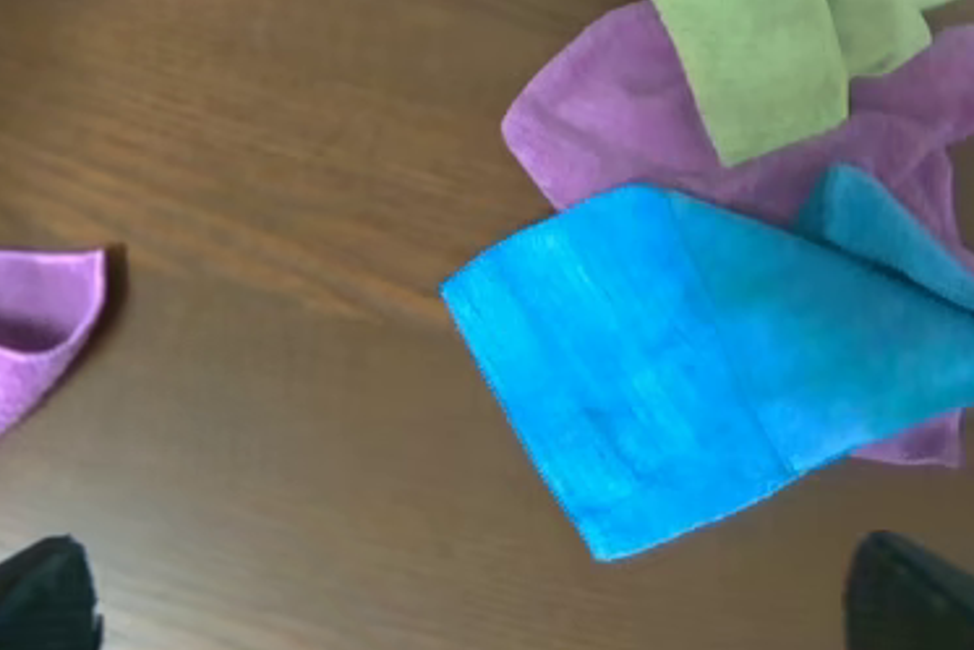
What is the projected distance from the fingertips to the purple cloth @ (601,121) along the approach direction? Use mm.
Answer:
Around 398 mm to go.
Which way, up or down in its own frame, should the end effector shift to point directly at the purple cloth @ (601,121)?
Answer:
It's down in the gripper's frame.
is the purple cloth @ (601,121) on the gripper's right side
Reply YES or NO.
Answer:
YES
